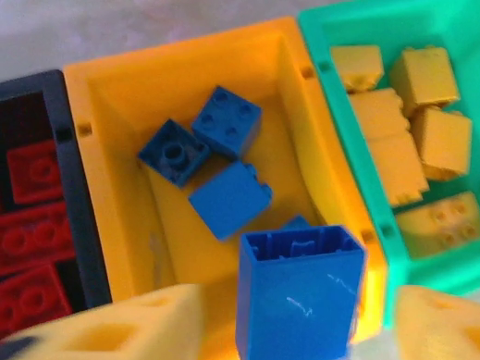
Q: Give the lateral move that would center the gripper on the orange bin at 183,51.
A: left 6.0 cm
Q: Am I, at my fingertips, closer than 9 cm to the green bin at 396,0? (yes/no)
A: no
Q: if the hand moves 7 cm straight ahead, does it still fall short of the orange bin at 183,51
(yes/no)
A: yes
Q: Relative to my fingertips, how far to the side is the black bin at 65,176?
A: left 10.7 cm
Q: Please estimate how far the black bin at 65,176 lies ahead of the gripper tips along its pointing axis.
A: around 7.1 cm
Q: The blue lego at 299,301 is the target. How far do I shift sideways and vertically to align?
A: right 0.0 cm, down 0.2 cm
Q: How far is the orange bin at 183,51 displaced vertically from the end effector's aim, in the end effector frame?
A: up 3.3 cm
